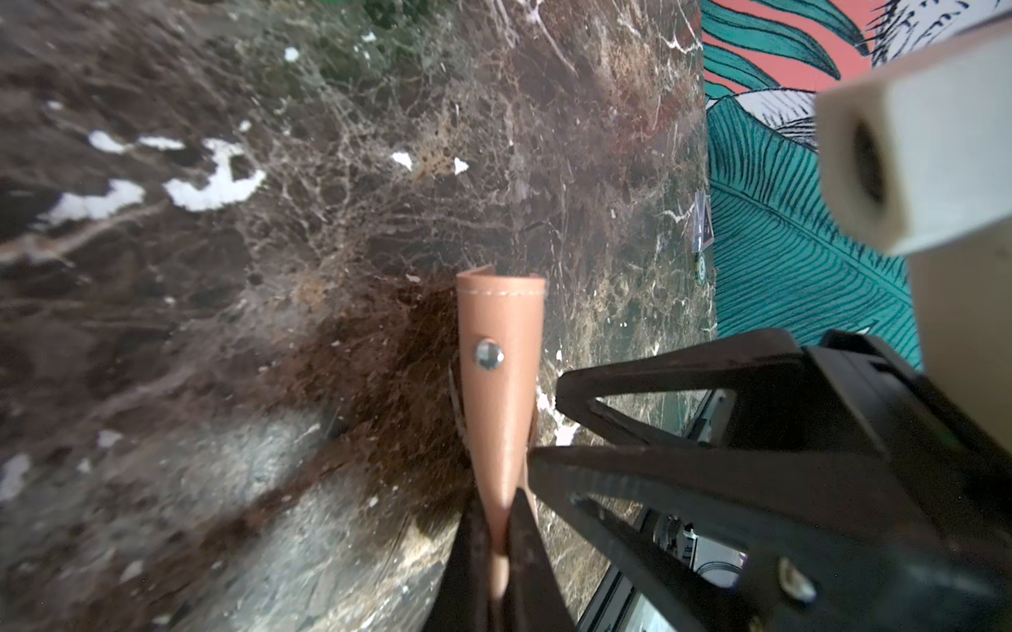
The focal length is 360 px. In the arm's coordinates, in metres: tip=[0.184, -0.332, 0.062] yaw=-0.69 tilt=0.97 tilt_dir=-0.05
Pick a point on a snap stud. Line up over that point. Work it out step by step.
Snap stud: at (488, 353)
Where the gripper would land: (397, 464)
Offset right in the image ≈ -0.011 m (as if seen from straight overhead; perspective puts the point's pixel right of the landing spot)
Offset up in the image ≈ 0.040 m
Image right, in the arm's axes = (cos(yaw), sin(yaw)) = (cos(-0.69), sin(-0.69)) = (0.771, -0.637)
Image up, in the arm's axes = (-sin(yaw), cos(yaw)) = (0.637, 0.771)
Move = offset right × image right + offset up × image up = -0.011 × (0.771, -0.637) + 0.040 × (0.637, 0.771) = (0.017, 0.038) m
Target = tip + move = (0.184, -0.332) + (0.017, 0.038) = (0.201, -0.294) m
Distance to move = √(0.017² + 0.038²) = 0.042 m
Lined up already (within 0.02 m)? 0.042 ≥ 0.02, so no
